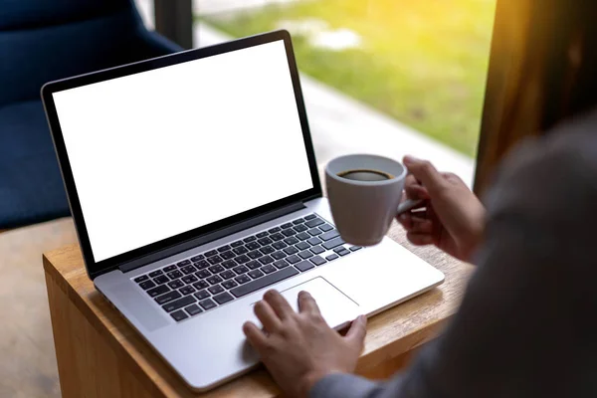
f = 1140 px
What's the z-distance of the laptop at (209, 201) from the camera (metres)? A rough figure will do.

1.4 m

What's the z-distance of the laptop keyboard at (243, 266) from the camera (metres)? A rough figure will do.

1.3 m

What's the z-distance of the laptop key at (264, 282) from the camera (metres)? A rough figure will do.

1.3 m

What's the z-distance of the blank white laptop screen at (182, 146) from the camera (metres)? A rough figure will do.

1.4 m

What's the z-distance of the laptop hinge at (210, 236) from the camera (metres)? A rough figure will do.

1.4 m

